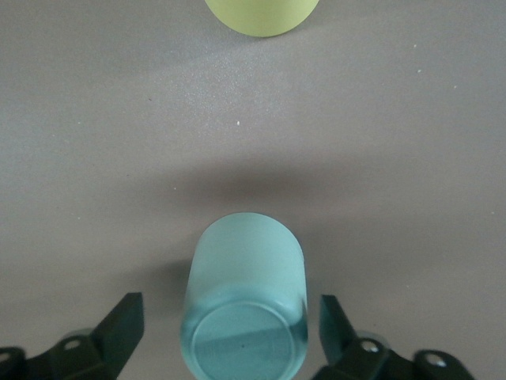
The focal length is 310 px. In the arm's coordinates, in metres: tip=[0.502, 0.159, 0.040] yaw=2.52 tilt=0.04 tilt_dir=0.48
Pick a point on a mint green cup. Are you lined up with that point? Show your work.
Mint green cup: pixel (246, 300)
Spot straight below the gripper: (234, 302)
Error right in the image ≈ 0.008 m
Error up in the image ≈ 0.022 m
Image right, in the arm's axes = (cos(yaw), sin(yaw)) = (cos(2.52), sin(2.52)) = (-0.813, 0.582)
Image up, in the arm's axes = (-sin(yaw), cos(yaw)) = (-0.582, -0.813)
Move = error right × image right + error up × image up = 0.008 × (-0.813, 0.582) + 0.022 × (-0.582, -0.813) = (-0.019, -0.013) m
Goal = tip + move = (0.502, 0.159) + (-0.019, -0.013) = (0.483, 0.146) m
Length of the move = √((-0.019)² + (-0.013)²) = 0.023 m
Lined up (within 0.02 m)? 0.023 ≥ 0.02, so no
